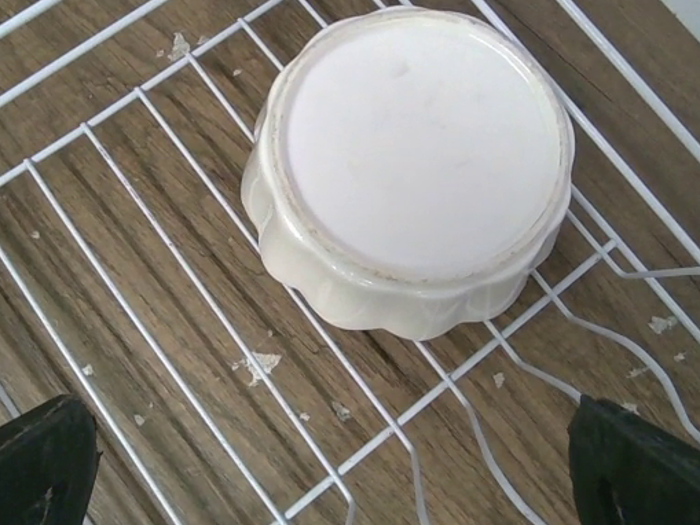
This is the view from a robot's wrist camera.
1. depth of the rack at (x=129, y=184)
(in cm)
23.5
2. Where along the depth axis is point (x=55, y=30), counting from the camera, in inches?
10.2
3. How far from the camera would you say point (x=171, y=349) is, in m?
0.243
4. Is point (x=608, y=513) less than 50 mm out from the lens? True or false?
False.
